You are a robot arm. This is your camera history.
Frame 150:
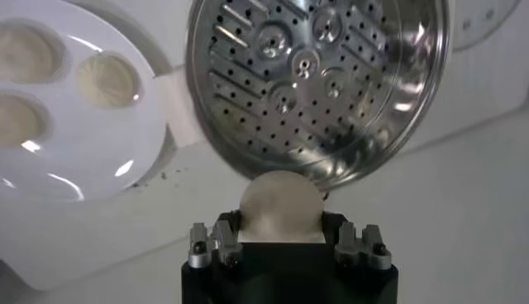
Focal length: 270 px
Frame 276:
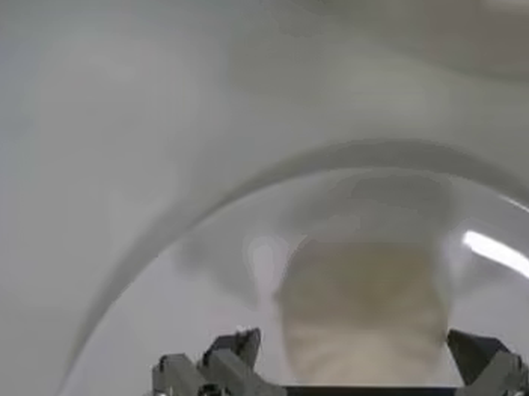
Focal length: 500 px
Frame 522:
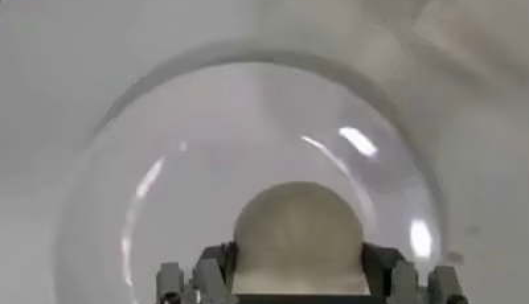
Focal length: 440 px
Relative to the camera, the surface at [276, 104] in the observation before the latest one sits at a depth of 27.8 cm.
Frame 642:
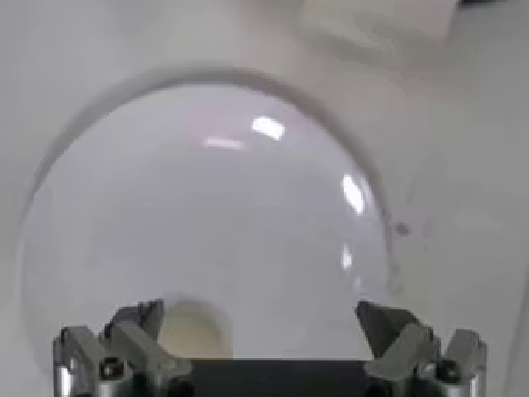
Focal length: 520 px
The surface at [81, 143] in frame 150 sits 45.8 cm from the camera.
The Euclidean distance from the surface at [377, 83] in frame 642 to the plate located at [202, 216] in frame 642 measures 20.8 cm.
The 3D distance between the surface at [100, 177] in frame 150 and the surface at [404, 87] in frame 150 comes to 51.4 cm.
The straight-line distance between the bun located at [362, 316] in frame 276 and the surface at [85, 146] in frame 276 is 17.1 cm.
